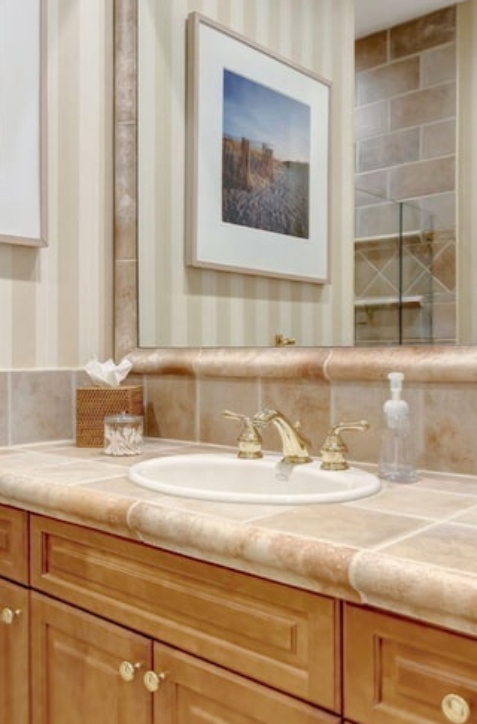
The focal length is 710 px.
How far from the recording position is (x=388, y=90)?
1371mm

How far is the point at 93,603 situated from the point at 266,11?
4.25ft

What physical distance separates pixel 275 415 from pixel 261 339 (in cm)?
28

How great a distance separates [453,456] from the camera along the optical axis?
1.28 meters

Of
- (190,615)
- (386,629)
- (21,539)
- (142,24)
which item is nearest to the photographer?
(386,629)

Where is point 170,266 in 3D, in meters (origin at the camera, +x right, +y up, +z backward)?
(-0.17, 0.23, -1.78)

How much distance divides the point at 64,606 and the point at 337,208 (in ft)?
3.02

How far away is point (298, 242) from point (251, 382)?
316 mm

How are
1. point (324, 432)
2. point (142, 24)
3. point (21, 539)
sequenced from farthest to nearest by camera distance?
1. point (142, 24)
2. point (324, 432)
3. point (21, 539)

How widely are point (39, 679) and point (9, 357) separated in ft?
2.38

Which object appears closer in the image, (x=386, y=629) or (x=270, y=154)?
(x=386, y=629)

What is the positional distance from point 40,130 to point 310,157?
635 millimetres

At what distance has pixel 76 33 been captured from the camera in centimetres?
178

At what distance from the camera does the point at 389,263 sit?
1.37 m

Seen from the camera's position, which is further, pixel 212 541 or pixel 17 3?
pixel 17 3

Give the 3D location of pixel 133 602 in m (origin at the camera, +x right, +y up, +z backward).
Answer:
(-0.16, -0.36, -1.02)

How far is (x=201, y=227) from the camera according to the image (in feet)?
5.70

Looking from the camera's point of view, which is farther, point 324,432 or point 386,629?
point 324,432

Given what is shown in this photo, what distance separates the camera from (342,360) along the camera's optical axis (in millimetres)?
1408

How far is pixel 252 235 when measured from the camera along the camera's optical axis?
1.65 meters

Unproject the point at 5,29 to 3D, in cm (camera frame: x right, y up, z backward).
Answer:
(-52, 74, -159)

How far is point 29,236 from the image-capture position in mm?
1620

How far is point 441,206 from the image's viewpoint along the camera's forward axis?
1.30 metres
